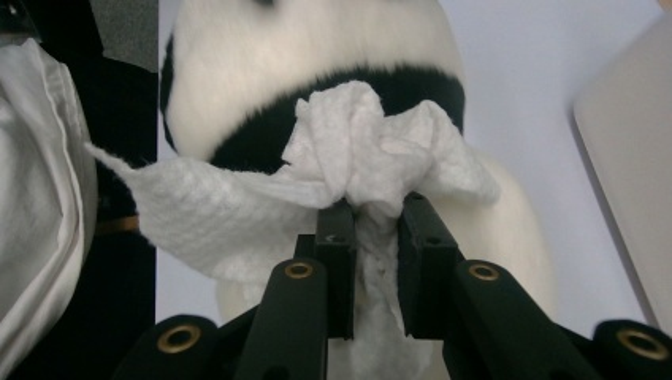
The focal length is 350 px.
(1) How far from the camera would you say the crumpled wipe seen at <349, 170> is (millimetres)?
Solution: 90 mm
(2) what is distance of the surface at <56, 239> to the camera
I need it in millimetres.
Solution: 242 mm
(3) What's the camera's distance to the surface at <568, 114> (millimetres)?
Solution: 288 mm
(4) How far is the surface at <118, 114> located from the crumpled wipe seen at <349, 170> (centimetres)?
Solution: 31.6 cm
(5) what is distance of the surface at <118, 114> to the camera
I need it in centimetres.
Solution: 31.9 cm
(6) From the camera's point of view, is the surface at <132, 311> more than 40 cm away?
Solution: no
